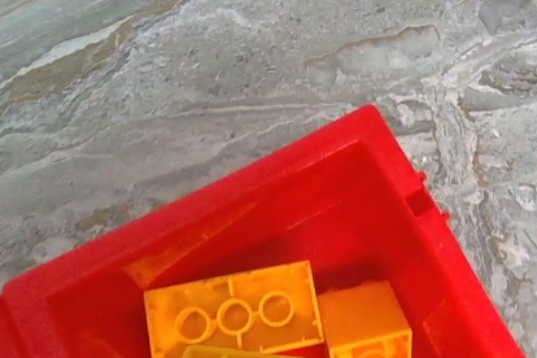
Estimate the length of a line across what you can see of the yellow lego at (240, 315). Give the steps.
True span ~ 6.2 cm
Edges: (150, 332), (316, 302)
Span in pixels = sqrt((316 - 150)**2 + (332 - 302)**2) = 169 px
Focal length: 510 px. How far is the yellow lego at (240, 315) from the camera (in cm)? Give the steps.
Distance from the camera = focal length * true span / span in pixels = 510 * 6.2 / 169 = 18.7 cm
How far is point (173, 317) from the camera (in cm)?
18.9
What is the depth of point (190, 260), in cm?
17.4
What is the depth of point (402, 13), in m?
0.252
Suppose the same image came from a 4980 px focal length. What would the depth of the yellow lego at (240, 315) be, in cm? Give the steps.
Distance from the camera = focal length * true span / span in pixels = 4980 * 6.2 / 169 = 182.7 cm
